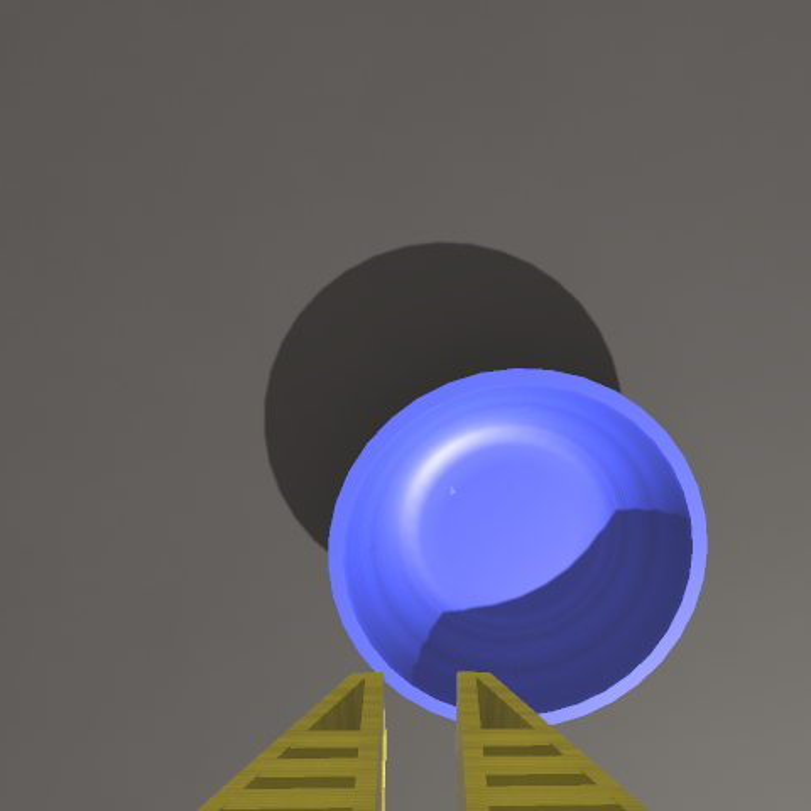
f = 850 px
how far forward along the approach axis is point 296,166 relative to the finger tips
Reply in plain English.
Ignoring sideways offset, point 296,166 is ahead of the fingertips along the gripper's pointing direction by 103 millimetres.
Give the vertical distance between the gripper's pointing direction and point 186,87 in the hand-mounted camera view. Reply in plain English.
In the tool frame, point 186,87's up/down displacement from the approach line is 55 millimetres up.
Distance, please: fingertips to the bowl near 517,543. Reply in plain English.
The bowl near 517,543 sits 84 millimetres from the gripper's fingertips.
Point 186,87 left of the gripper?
Yep
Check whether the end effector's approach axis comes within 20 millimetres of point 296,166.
Nope
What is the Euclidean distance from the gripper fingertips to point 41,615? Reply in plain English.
Distance from the claw tips to point 41,615 is estimated at 122 millimetres.
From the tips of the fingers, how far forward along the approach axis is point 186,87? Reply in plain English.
The forward offset of point 186,87 from the gripper's fingertips along the gripper's pointing direction is 107 millimetres.
